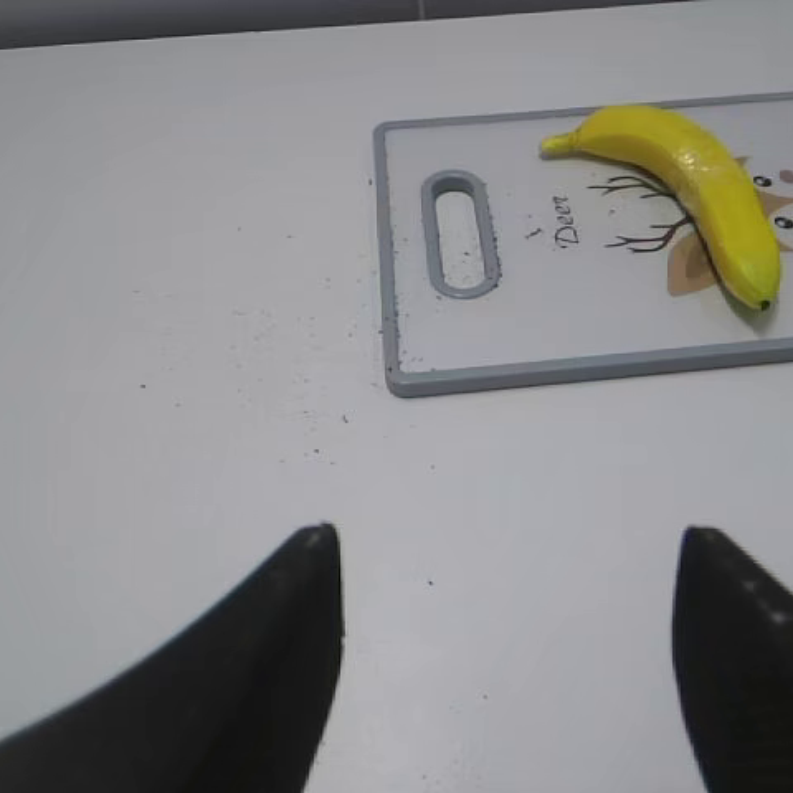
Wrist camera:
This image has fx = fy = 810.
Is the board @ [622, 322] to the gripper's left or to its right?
Confirmed: right.
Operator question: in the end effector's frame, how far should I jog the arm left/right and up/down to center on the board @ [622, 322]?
Go 6.4 cm right and 5.3 cm down.
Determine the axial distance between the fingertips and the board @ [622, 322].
Around 31.0 cm forward.
